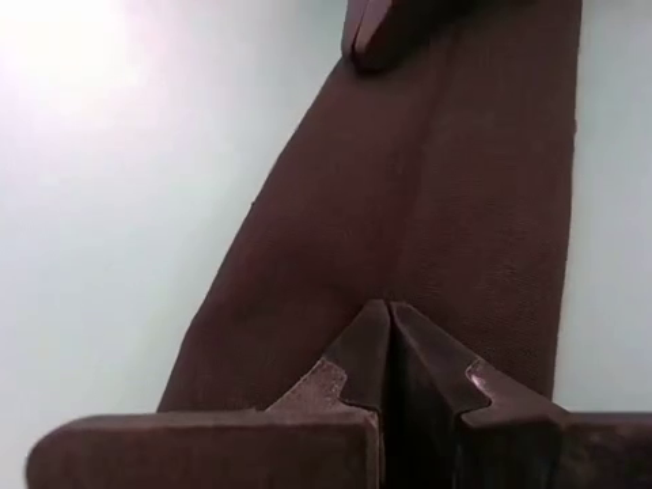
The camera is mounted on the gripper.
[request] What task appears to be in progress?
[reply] Handling or folding a cloth
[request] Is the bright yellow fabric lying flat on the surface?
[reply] The fabric is not bright yellow; it is a dark reddish-brown.
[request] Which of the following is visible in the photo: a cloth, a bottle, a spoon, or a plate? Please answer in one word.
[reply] Cloth
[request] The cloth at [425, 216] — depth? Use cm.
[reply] 12.3
